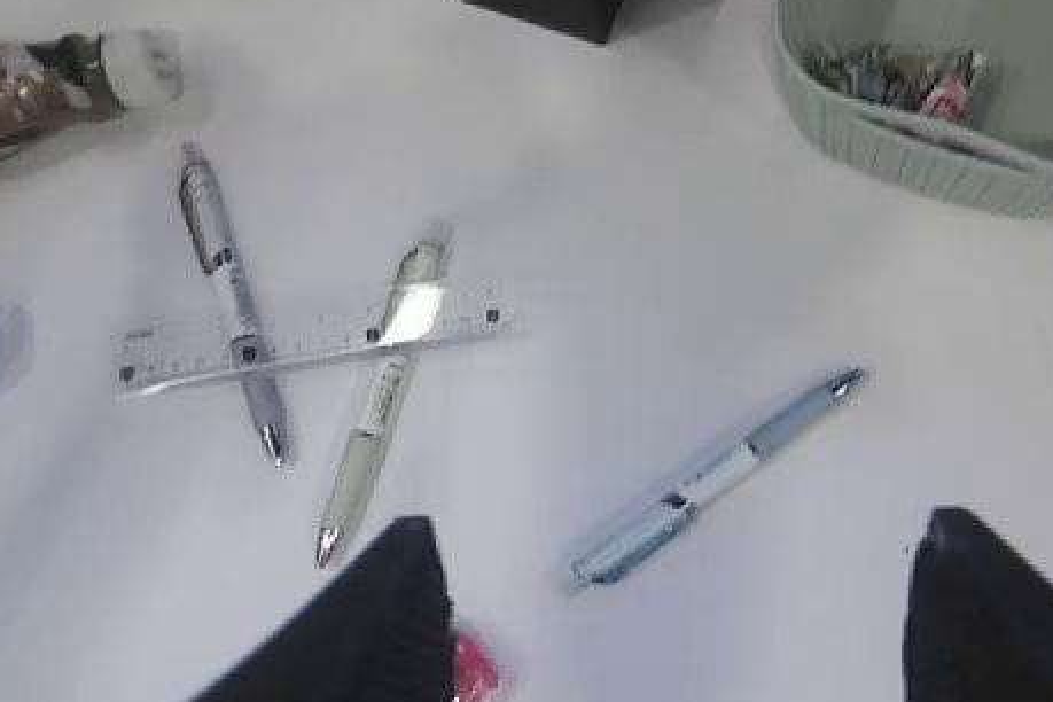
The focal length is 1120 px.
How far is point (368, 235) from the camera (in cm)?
48.3
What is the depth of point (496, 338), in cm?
46.7
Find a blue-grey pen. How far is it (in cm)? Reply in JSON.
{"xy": [675, 510], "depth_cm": 43.5}
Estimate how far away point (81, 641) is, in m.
0.45
